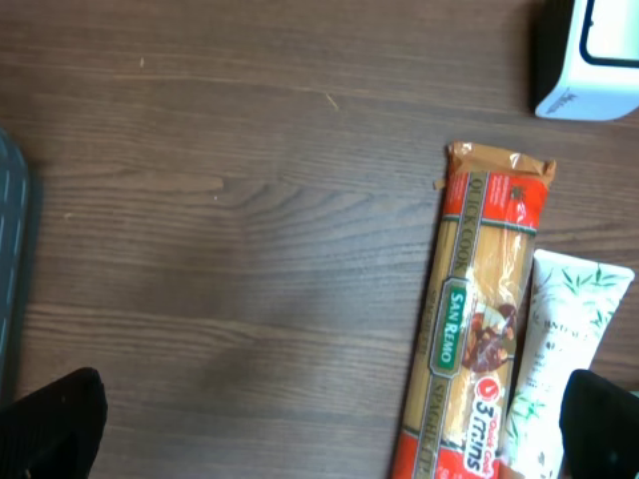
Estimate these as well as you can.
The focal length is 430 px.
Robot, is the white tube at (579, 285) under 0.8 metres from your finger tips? yes
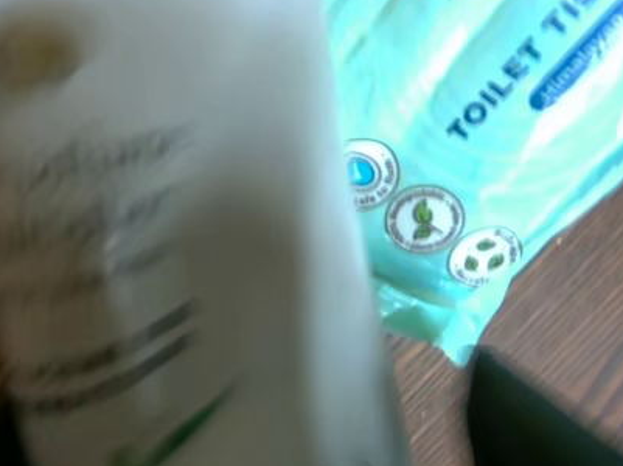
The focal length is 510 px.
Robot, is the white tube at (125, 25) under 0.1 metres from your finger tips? yes
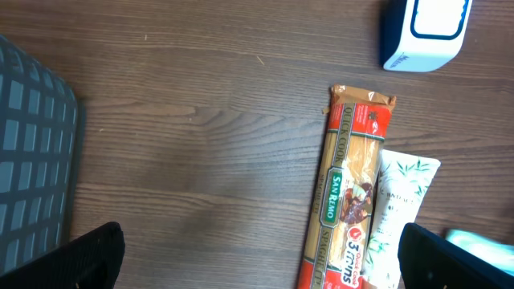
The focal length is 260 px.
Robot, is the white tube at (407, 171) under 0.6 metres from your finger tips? yes
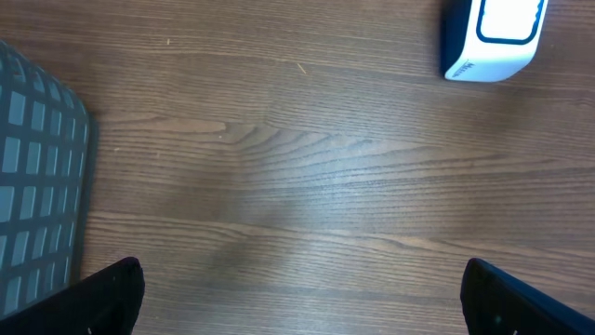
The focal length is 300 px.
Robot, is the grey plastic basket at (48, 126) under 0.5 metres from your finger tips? yes
